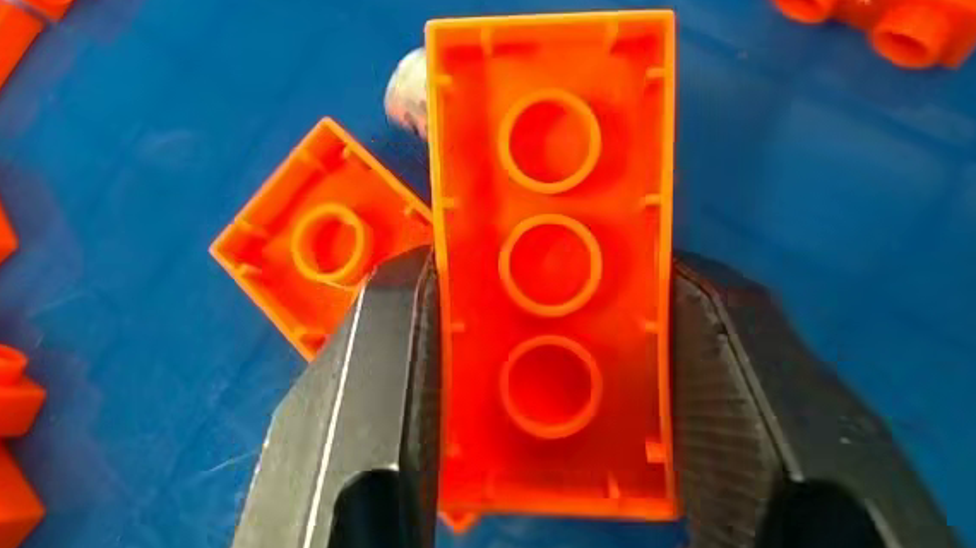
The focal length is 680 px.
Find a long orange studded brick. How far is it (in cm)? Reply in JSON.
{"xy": [553, 259], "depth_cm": 9.1}
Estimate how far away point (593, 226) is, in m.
0.090
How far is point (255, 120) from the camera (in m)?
0.134
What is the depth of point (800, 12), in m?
0.106
